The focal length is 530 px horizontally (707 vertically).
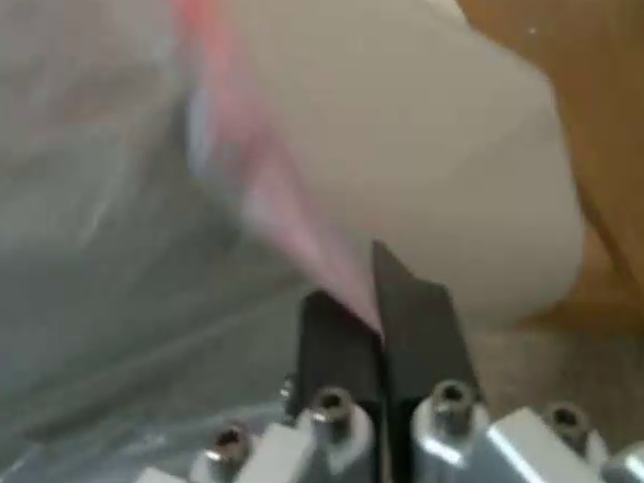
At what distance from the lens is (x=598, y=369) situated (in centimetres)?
54.7

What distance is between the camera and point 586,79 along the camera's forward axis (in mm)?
425

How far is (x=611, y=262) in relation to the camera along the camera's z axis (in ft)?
1.543

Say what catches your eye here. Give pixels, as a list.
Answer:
- trash can (460,156)

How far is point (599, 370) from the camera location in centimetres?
54.7

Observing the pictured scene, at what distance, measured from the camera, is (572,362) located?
0.569 meters

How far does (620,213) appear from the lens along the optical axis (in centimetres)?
44.8

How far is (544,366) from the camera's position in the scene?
1.940 ft

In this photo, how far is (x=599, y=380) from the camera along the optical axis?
54.3 cm
